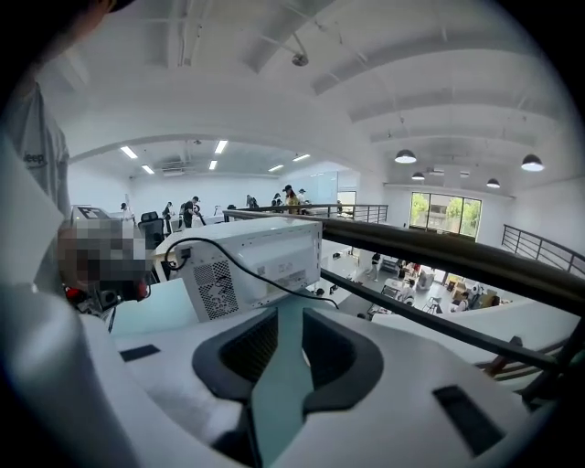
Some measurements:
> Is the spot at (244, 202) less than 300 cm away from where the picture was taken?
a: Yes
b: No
b
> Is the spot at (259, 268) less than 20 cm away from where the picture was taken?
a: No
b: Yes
a
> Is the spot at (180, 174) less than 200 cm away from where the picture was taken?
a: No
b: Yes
a
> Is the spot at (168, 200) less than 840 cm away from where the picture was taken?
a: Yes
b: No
a
